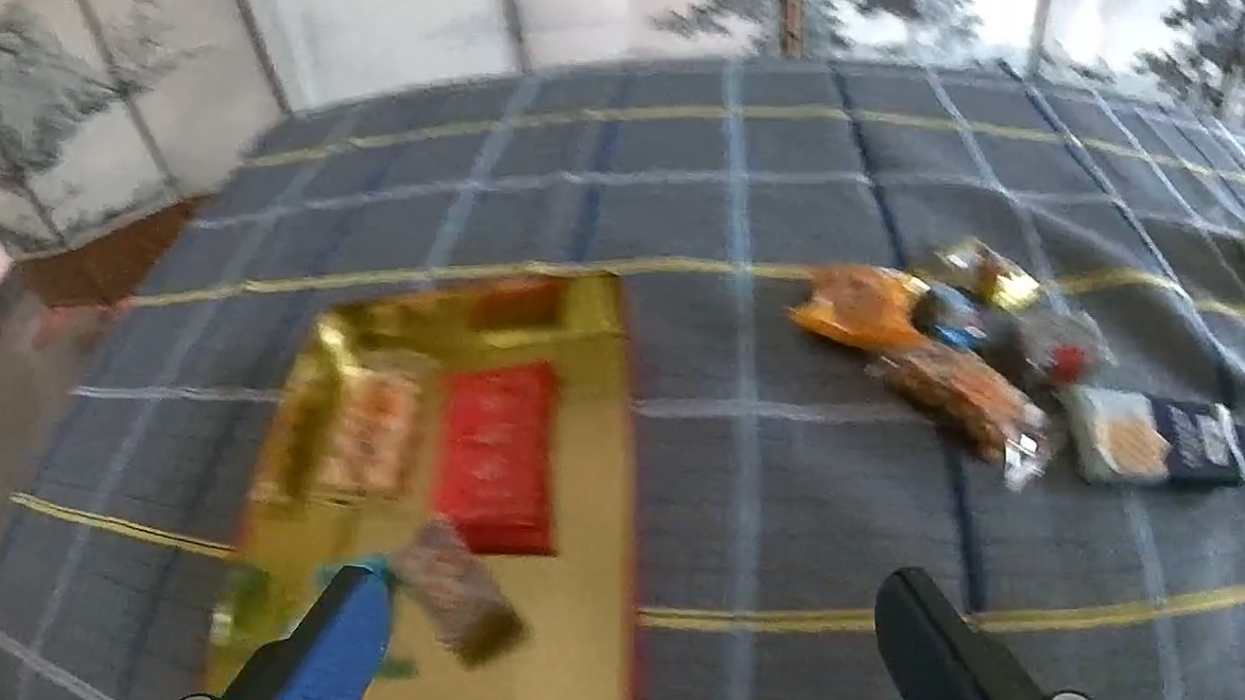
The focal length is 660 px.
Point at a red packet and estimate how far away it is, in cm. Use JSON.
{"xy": [497, 422], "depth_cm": 31.3}
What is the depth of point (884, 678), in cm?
22.7
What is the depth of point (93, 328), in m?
1.555
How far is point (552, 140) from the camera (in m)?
0.523
